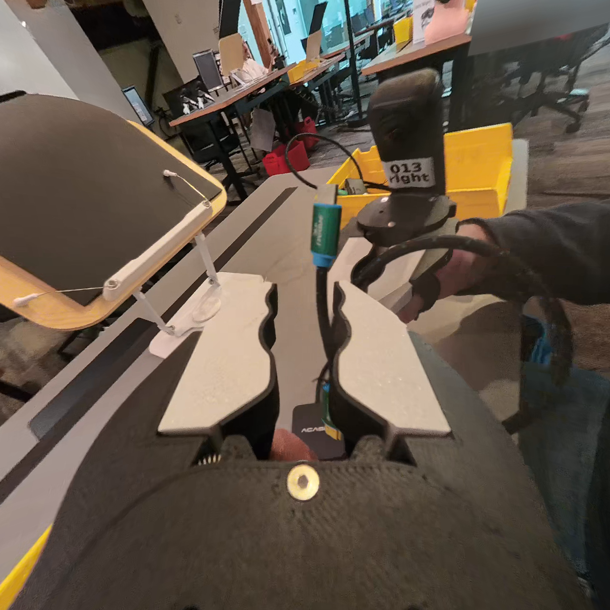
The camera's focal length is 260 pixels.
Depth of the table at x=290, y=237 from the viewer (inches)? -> 24.4 inches
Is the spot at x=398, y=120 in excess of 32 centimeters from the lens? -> no
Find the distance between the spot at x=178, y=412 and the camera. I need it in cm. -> 6.5 centimeters
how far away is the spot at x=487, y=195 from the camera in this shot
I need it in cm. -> 34.1 centimeters
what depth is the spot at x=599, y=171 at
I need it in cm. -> 144.1 centimeters
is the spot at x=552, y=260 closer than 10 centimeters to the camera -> no
